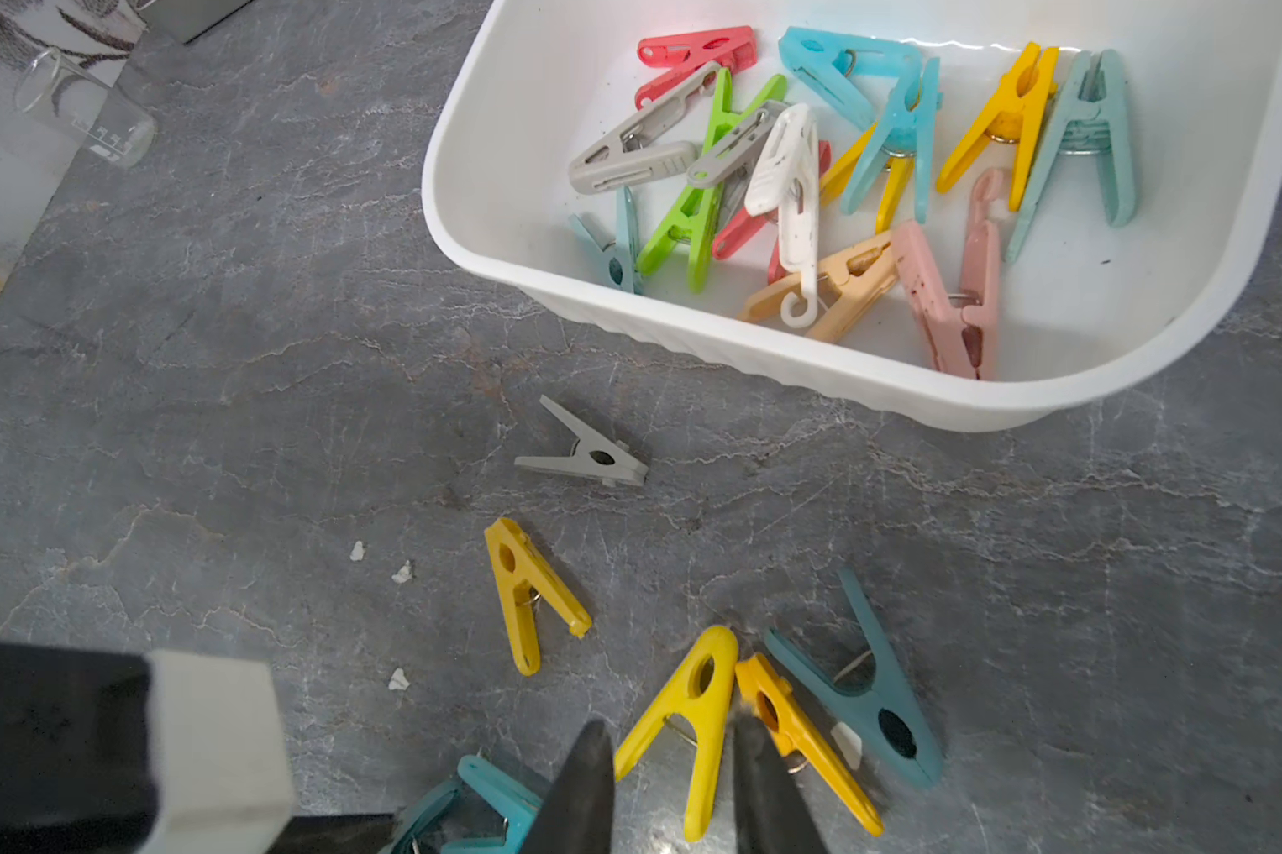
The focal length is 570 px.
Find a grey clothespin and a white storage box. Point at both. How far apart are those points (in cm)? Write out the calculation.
Grey clothespin: at (601, 461), depth ≈ 22.6 cm
White storage box: at (1206, 17), depth ≈ 16.2 cm
Gap across the image ≈ 21.6 cm
Depth gap = 22.6 - 16.2 = 6.4 cm
Distance = √(gap across the image² + depth gap²) = √(21.6² + 6.4²) = 22.5 cm
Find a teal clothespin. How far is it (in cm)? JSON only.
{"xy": [881, 709], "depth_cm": 16.7}
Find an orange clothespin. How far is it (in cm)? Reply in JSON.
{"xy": [1011, 118], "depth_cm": 19.7}
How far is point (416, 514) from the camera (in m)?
0.258
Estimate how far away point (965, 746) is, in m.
0.167
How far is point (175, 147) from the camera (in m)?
0.423
